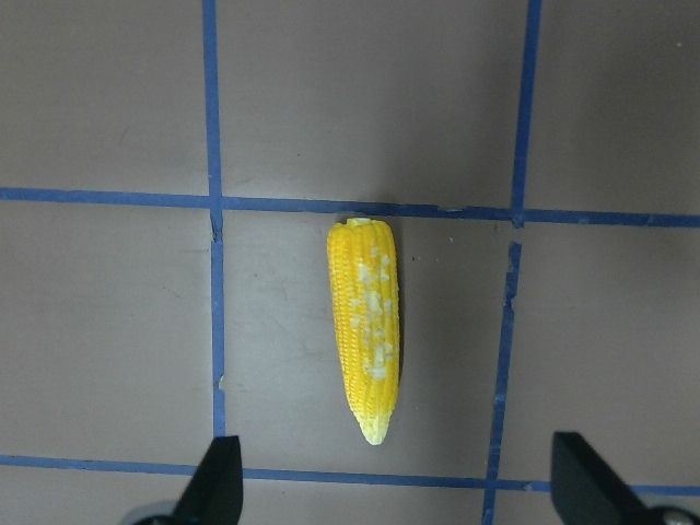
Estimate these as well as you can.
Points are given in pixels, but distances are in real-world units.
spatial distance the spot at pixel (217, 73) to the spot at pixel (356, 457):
33 centimetres
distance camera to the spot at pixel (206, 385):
42 centimetres
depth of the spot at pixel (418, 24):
36 centimetres
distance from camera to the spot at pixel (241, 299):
40 centimetres
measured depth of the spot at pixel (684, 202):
39 centimetres
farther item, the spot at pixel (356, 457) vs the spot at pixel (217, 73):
the spot at pixel (356, 457)
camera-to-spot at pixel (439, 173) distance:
38 centimetres
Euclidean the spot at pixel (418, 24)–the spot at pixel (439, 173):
11 centimetres
